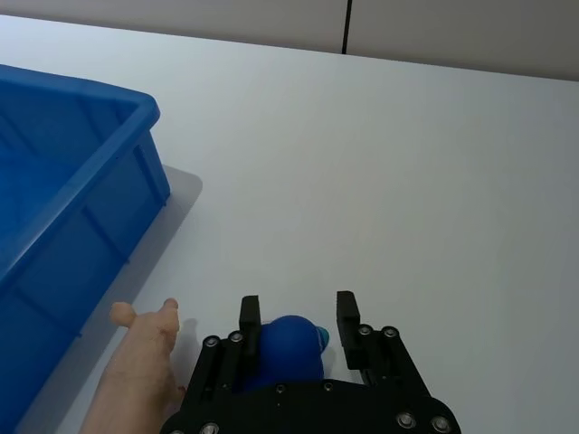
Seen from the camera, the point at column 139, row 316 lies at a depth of 16 cm.
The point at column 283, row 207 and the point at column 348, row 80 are 16 cm apart.
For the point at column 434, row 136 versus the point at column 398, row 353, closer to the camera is the point at column 398, row 353.
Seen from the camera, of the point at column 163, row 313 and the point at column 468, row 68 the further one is the point at column 468, row 68.
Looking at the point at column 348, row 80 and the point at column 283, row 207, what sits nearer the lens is the point at column 283, row 207.
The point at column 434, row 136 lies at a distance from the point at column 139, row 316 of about 25 cm.
